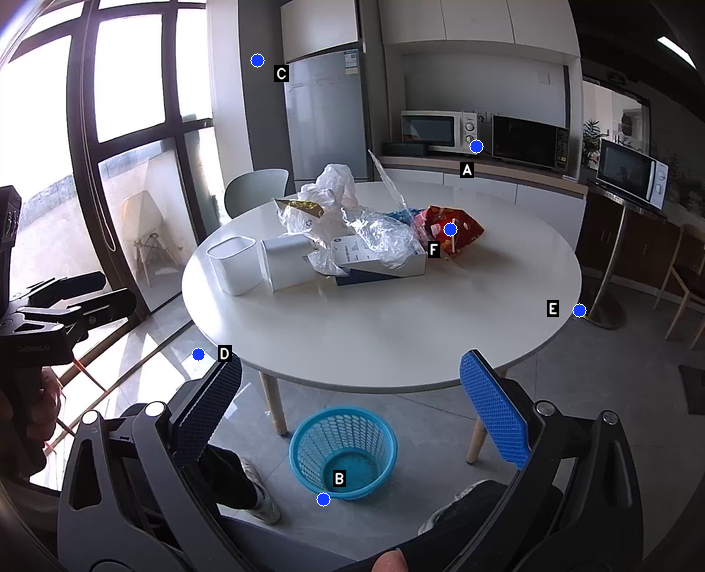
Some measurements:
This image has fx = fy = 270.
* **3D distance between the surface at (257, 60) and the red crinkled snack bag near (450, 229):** 170.5 centimetres.
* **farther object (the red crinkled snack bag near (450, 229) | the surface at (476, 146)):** The surface at (476, 146).
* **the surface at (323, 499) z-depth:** 62.1 centimetres.
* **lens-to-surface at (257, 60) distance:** 120.1 centimetres.
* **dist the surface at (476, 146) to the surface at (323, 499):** 167.3 centimetres.
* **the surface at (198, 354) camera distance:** 118.8 centimetres.
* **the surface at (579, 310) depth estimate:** 116.0 centimetres.
